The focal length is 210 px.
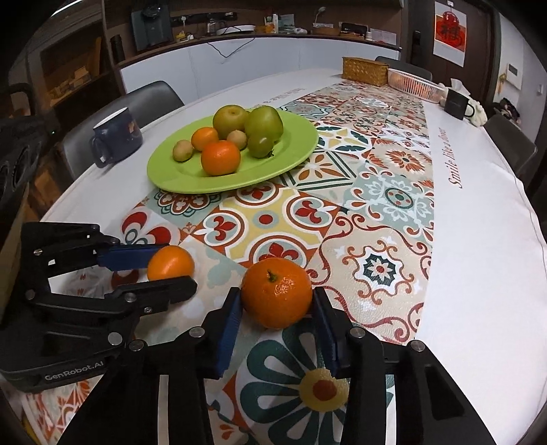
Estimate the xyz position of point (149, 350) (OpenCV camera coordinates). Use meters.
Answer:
(-0.051, 0.046, 0.064)

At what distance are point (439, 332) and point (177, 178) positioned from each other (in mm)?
271

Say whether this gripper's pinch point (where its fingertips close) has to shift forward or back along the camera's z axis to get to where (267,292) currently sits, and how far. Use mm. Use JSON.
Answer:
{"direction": "back", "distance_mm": 29}

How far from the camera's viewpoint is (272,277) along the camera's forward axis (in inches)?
3.99

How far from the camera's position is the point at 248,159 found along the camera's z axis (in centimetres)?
22.6

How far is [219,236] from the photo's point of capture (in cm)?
16.6

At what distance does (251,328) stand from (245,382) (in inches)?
1.36

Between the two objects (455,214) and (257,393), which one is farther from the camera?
(455,214)

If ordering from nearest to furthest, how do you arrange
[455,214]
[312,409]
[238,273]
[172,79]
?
[312,409], [238,273], [455,214], [172,79]

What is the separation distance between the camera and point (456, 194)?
0.616 ft

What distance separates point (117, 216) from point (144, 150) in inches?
6.78

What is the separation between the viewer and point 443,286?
0.406ft

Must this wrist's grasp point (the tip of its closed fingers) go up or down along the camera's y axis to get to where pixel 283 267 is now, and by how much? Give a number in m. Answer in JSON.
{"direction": "up", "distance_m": 0.020}

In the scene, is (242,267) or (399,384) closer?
(399,384)

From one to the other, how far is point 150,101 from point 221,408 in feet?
2.153

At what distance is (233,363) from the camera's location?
10.7 centimetres

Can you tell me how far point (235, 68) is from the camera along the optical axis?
0.996 metres

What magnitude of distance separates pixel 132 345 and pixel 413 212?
230mm

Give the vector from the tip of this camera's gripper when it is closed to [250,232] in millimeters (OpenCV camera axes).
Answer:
(-22, -39, 38)

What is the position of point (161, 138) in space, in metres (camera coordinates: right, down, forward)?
(-0.217, -0.184, 0.325)

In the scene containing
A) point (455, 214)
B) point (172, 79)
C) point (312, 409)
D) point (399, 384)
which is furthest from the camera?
point (172, 79)

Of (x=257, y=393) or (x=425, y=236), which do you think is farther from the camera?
(x=425, y=236)

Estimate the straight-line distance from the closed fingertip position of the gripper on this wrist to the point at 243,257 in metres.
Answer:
0.040

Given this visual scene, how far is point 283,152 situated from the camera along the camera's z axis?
22.1 cm

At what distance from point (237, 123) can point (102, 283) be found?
23.4cm

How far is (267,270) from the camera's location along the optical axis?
0.352 ft

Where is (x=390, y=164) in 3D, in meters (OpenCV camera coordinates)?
(0.141, -0.089, 0.223)
